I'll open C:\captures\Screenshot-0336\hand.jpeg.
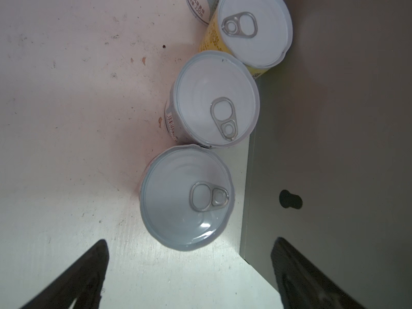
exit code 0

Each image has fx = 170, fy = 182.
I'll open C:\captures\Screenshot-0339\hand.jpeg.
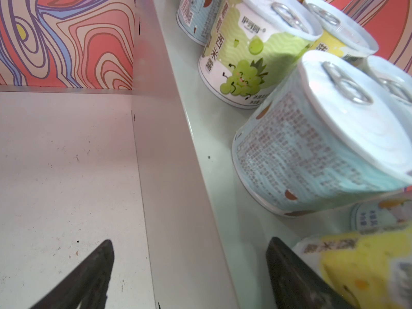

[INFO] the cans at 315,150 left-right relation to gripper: right
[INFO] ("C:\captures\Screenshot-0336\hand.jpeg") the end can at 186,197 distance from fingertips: 4.1 cm
